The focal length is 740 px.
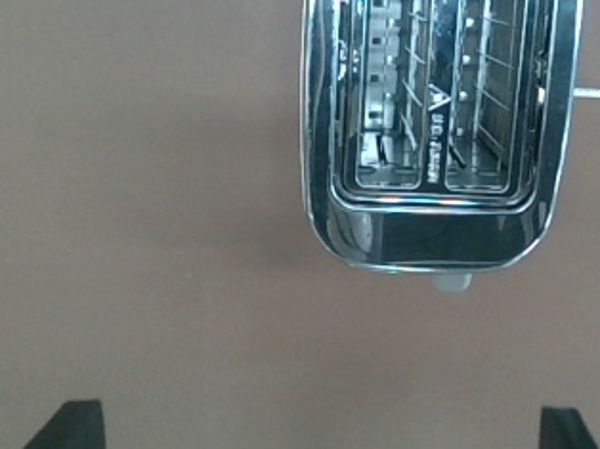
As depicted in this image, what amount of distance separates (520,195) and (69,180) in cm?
37.4

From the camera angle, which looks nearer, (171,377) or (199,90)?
(199,90)

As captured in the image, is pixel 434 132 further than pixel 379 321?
No

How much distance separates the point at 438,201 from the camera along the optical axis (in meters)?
0.431

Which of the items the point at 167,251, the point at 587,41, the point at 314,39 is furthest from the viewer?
the point at 167,251

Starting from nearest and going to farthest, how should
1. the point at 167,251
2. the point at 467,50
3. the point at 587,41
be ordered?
the point at 467,50 < the point at 587,41 < the point at 167,251

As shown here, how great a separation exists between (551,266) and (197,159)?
31.4 centimetres

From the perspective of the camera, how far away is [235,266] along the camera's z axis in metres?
0.643

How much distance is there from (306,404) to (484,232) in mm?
307

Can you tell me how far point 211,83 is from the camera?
1.954ft

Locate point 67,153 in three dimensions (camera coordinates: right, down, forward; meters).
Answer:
(-0.187, -0.059, 0.620)

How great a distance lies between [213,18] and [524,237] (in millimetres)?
301

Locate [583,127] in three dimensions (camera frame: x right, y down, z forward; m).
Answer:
(0.235, -0.080, 0.589)

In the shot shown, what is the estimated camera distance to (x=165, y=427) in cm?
69.3

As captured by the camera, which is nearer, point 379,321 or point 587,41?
point 587,41

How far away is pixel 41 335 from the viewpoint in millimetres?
671

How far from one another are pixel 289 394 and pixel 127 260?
18.5cm

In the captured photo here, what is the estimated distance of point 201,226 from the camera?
63.3 cm

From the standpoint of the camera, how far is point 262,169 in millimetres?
615

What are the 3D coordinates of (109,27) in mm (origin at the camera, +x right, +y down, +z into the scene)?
(-148, -155, 586)

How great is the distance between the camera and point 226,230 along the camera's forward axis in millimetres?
633

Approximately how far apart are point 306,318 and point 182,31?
262mm

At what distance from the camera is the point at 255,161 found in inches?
24.15
